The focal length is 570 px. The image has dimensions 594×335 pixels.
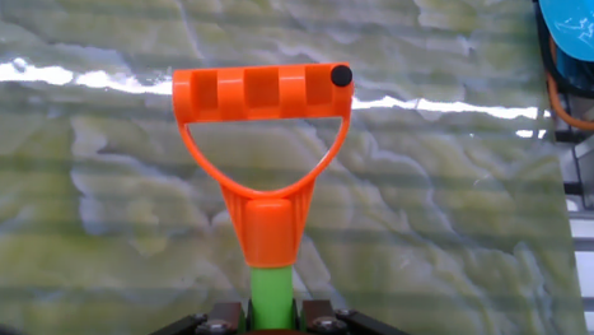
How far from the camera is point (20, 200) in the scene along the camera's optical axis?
0.35m

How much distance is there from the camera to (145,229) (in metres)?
0.36

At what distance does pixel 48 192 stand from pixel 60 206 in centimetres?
1.2

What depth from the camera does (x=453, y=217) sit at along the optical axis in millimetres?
393

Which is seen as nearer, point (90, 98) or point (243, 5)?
point (90, 98)

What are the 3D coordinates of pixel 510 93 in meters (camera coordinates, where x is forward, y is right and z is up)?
(0.434, 0.160, 0.055)

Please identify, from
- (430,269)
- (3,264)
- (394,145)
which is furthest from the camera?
(394,145)

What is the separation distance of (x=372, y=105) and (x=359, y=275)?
123 millimetres

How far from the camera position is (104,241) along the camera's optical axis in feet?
1.16

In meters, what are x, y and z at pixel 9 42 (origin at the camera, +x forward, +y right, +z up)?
(0.387, -0.196, 0.085)

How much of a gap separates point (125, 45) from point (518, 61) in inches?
11.58

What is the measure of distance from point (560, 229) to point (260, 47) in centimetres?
24.5

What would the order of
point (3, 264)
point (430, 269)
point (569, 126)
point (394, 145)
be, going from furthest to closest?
point (569, 126) > point (394, 145) > point (430, 269) > point (3, 264)

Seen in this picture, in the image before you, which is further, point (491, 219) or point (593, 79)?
point (593, 79)

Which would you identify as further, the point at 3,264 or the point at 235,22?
the point at 235,22

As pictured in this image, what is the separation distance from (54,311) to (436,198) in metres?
0.25

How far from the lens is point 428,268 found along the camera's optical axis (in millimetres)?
379

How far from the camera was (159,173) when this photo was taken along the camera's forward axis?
372mm

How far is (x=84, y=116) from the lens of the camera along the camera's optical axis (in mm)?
377

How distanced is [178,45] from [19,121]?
0.385ft

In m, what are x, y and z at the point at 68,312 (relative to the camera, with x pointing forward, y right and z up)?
(0.336, -0.134, -0.084)

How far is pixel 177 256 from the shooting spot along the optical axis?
35.6cm

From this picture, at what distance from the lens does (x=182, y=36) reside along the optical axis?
0.41m
